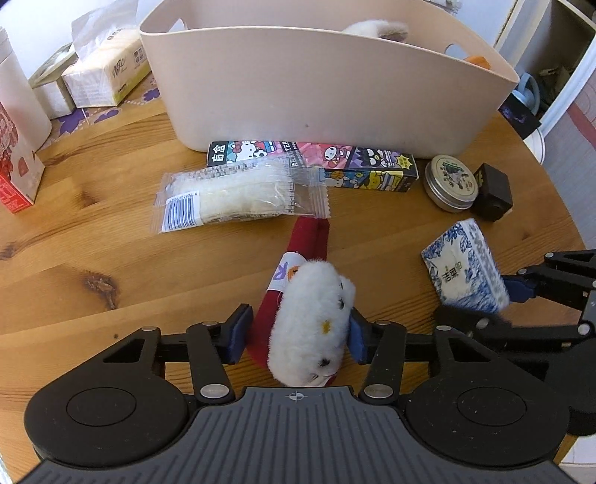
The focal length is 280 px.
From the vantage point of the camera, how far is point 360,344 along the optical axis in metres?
0.11

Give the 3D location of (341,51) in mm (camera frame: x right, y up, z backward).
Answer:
(22, 111, -122)

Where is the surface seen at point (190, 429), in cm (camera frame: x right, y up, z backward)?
(-2.4, -3.8, -4.8)

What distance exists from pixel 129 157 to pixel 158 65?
11.2 centimetres

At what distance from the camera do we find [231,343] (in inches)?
3.96

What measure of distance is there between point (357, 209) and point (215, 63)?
5.84 inches

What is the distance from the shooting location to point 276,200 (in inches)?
6.89

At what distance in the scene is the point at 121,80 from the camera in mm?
213

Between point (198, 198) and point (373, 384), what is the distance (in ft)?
0.52

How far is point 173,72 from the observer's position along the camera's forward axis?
129 mm

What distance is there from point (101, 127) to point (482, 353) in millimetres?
356

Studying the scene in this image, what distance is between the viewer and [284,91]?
0.488ft

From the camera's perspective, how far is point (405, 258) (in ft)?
0.67

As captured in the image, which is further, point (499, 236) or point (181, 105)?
point (499, 236)

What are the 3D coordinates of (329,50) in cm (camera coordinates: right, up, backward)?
(1.5, 11.0, -12.1)

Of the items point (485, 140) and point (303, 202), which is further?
point (485, 140)

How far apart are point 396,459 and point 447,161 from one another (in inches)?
9.74

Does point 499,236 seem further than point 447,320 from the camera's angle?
Yes

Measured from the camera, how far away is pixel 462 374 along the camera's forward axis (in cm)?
6.4

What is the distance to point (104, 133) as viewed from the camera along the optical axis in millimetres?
216

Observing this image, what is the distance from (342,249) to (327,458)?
0.538 ft
